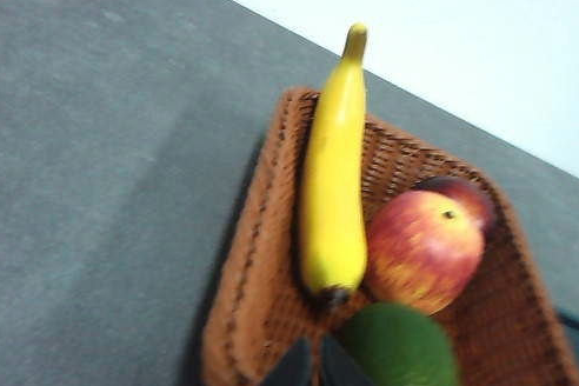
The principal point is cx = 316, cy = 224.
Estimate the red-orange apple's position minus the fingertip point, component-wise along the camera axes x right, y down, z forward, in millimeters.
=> (61, -15, 178)
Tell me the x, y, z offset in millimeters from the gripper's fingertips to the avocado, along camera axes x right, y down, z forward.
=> (40, 32, 106)
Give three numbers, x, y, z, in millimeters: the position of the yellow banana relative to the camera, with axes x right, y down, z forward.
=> (11, -18, 321)
